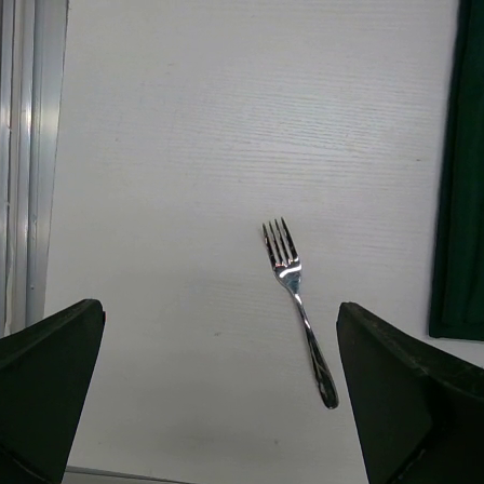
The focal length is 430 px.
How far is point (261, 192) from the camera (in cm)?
35.2
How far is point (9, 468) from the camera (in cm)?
9.1
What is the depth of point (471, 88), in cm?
33.0
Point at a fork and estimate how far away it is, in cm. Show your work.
Pixel: (282, 253)
Opposite edges: (270, 221), (338, 402)
Size in pixels = √((338 - 270)² + (402 - 221)²) = 193 px
Actual size ≈ 16.2 cm
Distance = focal length × actual size / size in pixels = 430 × 16.2 / 193 = 36.1 cm
